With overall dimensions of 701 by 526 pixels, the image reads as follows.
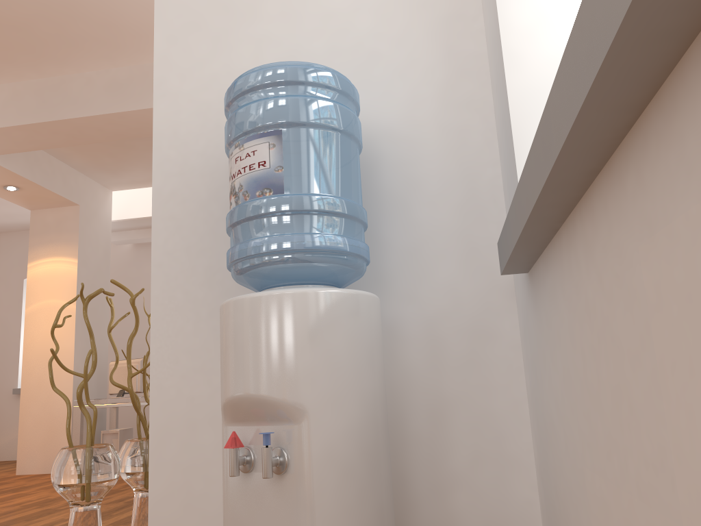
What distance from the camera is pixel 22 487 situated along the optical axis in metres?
5.47

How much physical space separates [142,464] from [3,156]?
16.4 feet

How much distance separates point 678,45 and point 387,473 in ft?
3.81

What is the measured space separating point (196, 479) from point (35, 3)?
12.5 ft

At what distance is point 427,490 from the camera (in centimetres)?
168

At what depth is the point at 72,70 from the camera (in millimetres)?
5010

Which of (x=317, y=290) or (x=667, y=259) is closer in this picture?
(x=667, y=259)

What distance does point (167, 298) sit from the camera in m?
1.92

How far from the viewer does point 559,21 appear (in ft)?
5.17

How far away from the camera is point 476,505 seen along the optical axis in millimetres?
1657

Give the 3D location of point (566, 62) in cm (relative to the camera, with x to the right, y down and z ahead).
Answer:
(23, -21, 64)

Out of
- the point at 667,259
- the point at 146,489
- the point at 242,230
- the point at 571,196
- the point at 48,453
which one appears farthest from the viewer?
the point at 48,453

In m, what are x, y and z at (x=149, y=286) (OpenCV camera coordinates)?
(-2.93, 0.34, 8.85)

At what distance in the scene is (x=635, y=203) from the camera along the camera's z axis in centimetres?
66

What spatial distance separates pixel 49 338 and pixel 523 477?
6.47 m

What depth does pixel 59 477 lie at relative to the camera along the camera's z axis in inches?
71.6

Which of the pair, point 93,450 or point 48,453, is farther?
point 48,453

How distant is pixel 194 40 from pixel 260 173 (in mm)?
872

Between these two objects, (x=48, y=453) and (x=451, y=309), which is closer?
(x=451, y=309)

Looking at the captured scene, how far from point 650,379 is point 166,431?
4.96ft

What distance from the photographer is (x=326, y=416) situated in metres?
1.33

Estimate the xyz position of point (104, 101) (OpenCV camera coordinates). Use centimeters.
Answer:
(-201, -133, 497)

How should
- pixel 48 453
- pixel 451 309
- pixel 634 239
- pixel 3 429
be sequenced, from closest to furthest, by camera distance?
1. pixel 634 239
2. pixel 451 309
3. pixel 48 453
4. pixel 3 429
